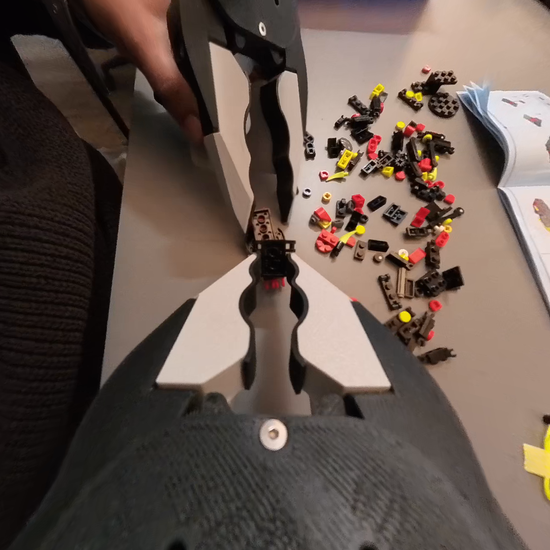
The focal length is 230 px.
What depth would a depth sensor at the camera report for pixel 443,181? About 22.3 cm.
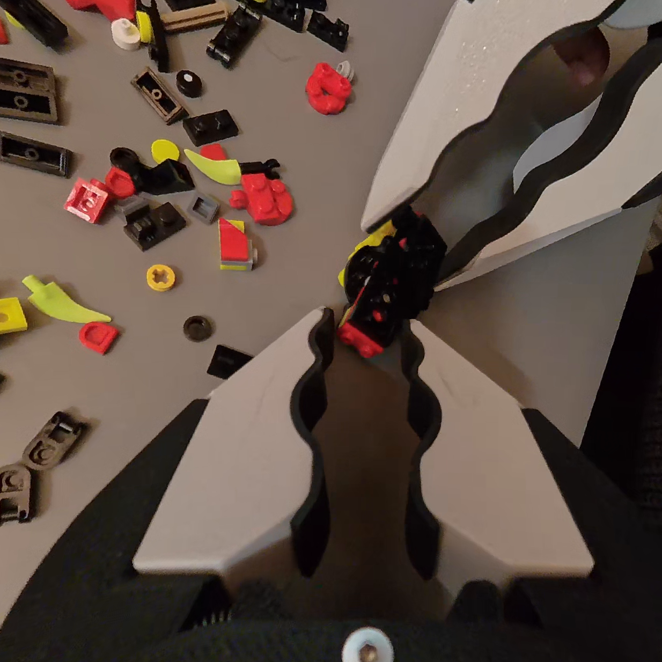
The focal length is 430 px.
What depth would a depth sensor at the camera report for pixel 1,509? About 10.9 cm.
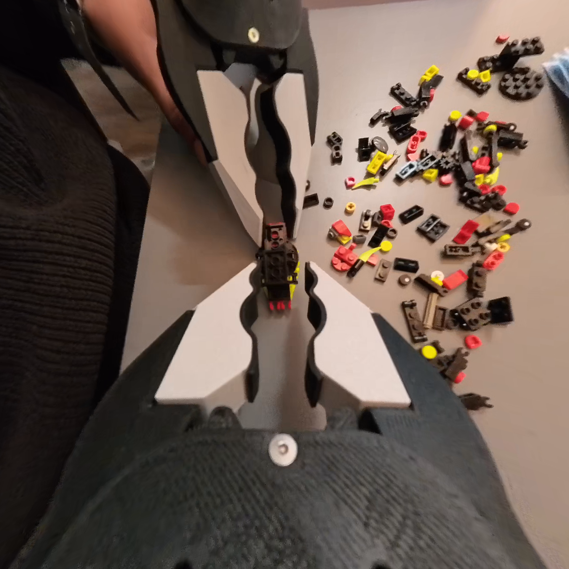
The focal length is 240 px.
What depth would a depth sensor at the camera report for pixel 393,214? About 18.2 cm.
